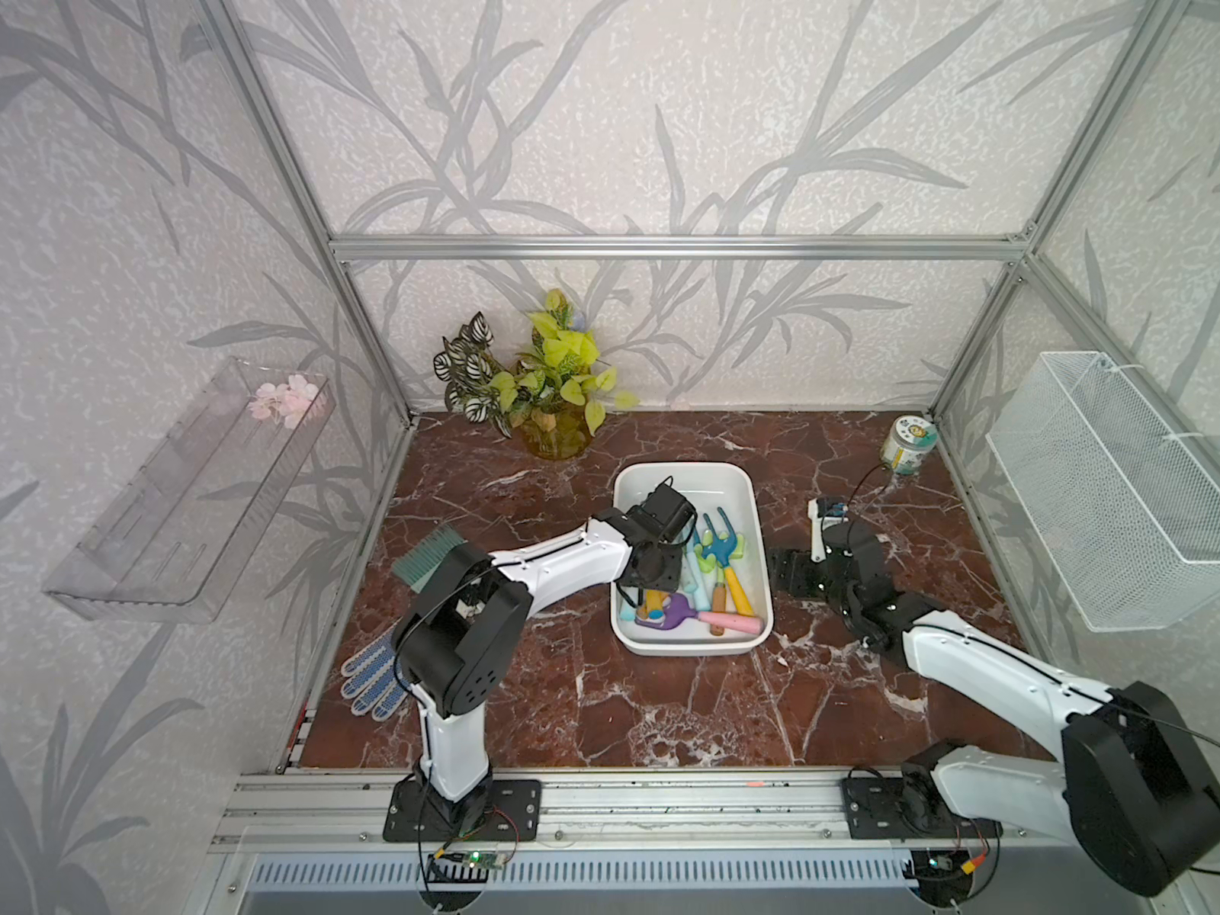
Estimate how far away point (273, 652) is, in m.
0.852
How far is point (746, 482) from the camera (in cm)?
101.8
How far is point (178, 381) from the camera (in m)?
0.687
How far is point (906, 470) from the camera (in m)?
1.118
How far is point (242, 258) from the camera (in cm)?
78.7
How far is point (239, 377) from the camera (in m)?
0.779
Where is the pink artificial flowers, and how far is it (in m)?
(287, 403), 0.782 m
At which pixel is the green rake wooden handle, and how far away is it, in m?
(708, 560), 0.971 m
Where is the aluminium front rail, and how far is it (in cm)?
(258, 810), 76.3 cm
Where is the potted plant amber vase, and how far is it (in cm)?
(550, 399), 101.5 cm
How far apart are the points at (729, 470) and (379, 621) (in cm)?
65.1
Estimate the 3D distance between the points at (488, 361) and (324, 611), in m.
0.520
